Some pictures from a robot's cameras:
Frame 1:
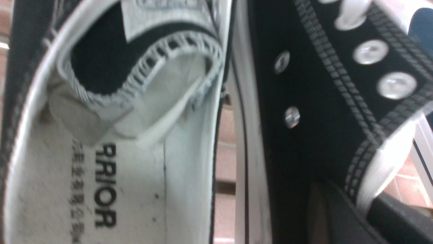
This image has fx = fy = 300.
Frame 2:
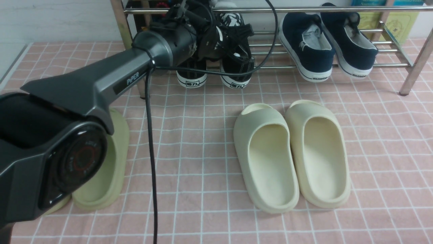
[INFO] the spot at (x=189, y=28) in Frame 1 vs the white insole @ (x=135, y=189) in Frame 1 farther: The white insole @ (x=135, y=189) in Frame 1.
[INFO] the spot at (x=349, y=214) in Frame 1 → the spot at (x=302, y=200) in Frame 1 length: 2.6 centimeters.
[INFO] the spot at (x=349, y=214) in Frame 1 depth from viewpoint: 8.4 centimeters.
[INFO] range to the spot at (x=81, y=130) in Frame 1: 11.8 centimeters.
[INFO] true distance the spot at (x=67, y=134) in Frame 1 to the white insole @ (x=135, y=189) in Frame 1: 3.4 centimeters.
